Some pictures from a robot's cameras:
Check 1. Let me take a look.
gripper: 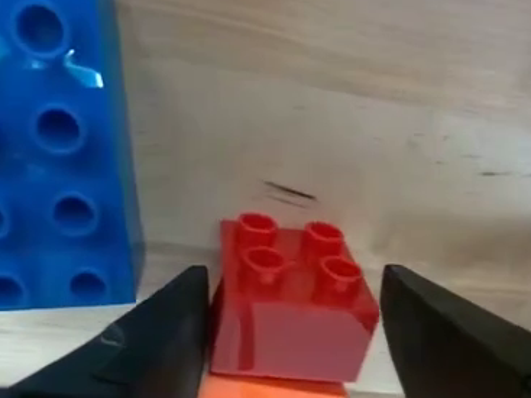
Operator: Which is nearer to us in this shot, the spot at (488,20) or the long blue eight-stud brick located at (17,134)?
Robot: The long blue eight-stud brick located at (17,134).
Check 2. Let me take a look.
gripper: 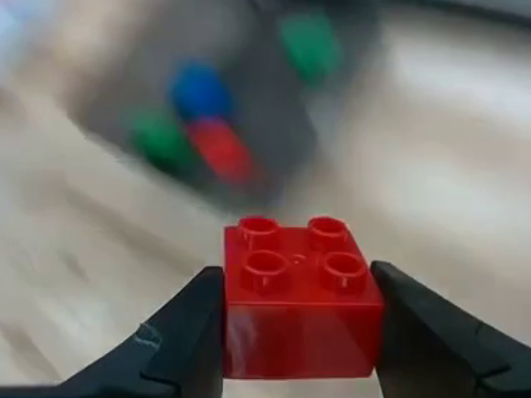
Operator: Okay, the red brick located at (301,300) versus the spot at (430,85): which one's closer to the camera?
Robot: The red brick located at (301,300).
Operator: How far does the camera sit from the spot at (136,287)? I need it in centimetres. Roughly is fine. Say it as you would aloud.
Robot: Thirty-five centimetres.
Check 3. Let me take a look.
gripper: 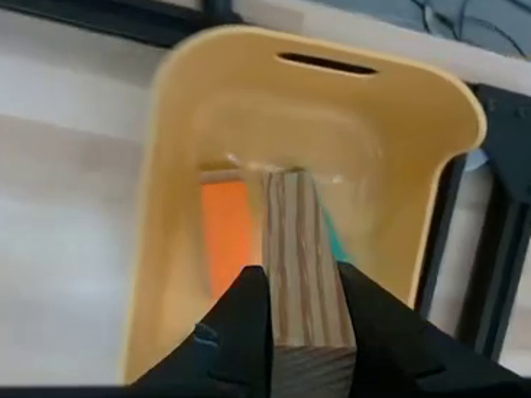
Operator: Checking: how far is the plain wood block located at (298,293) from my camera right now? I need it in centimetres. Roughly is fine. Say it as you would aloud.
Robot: Nine centimetres.
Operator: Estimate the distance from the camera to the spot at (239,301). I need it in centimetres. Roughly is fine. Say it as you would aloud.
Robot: Eight centimetres.
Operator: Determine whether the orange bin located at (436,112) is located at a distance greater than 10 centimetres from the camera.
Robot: Yep.
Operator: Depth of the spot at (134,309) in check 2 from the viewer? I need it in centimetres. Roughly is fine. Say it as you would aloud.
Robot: Thirty-four centimetres.
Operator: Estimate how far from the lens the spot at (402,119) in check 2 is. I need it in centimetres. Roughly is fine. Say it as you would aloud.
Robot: Thirty-four centimetres.
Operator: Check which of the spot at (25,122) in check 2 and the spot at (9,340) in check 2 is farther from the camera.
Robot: The spot at (25,122) in check 2.
